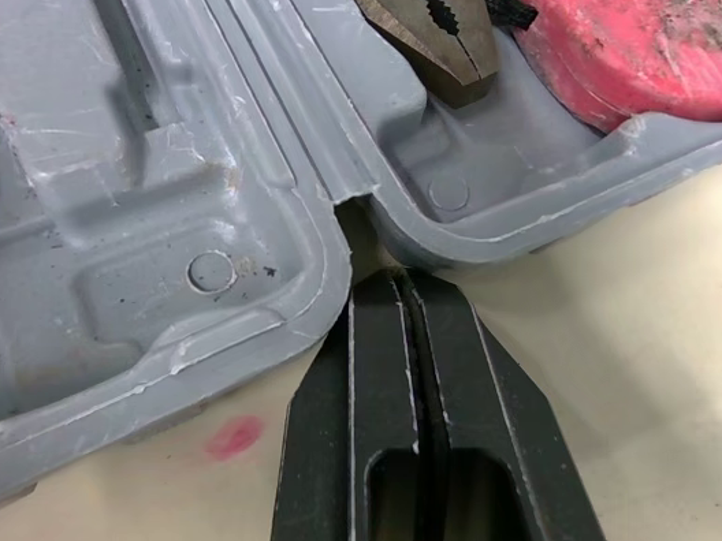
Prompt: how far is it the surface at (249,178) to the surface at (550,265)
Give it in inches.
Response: Roughly 2.4 inches in a straight line.

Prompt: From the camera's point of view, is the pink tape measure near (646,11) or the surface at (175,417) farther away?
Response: The pink tape measure near (646,11) is more distant.

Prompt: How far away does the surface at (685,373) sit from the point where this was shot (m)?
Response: Around 0.104 meters.

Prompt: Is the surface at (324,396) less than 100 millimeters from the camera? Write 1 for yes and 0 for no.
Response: 1

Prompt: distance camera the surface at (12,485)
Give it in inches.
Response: Depth: 2.4 inches.

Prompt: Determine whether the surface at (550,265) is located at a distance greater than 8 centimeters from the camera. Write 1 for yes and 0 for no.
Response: 1

